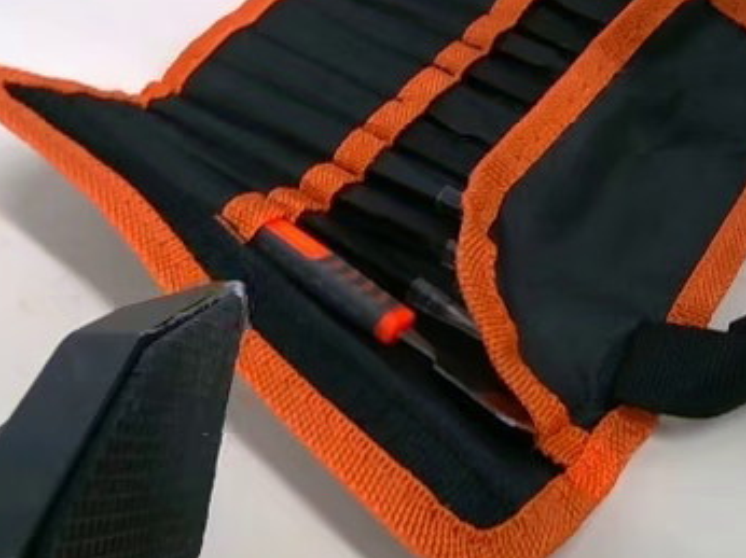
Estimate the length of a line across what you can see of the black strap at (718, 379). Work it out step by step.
Physical span ≈ 1.7 cm
Opposite edges: (710, 330), (724, 413)
Span in the image = √((724 - 710)² + (413 - 330)²) = 84 px
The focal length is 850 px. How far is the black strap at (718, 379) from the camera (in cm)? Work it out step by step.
Depth = focal length × physical span / span in the image = 850 × 1.7 / 84 = 17.2 cm
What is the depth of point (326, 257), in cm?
18.6
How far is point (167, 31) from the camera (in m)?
0.246
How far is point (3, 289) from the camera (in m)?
0.189
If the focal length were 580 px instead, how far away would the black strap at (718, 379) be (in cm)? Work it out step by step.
Depth = focal length × physical span / span in the image = 580 × 1.7 / 84 = 11.7 cm
